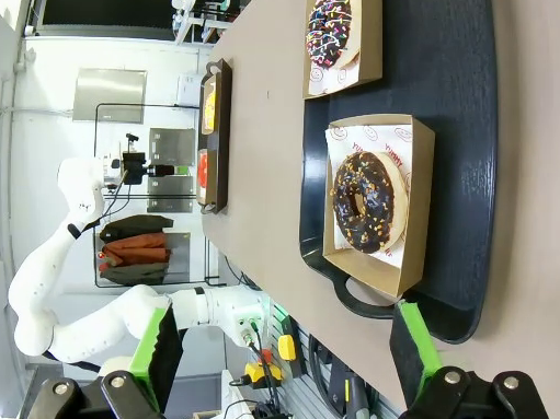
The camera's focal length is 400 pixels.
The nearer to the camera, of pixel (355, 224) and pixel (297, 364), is pixel (355, 224).
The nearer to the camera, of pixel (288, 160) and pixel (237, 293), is pixel (288, 160).
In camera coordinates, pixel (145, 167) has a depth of 1.010 m.
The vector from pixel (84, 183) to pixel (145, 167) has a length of 0.167 m.
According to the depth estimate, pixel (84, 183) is 0.931 m from the camera.
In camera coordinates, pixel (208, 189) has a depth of 0.987 m.
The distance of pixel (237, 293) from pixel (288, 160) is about 0.610 m.
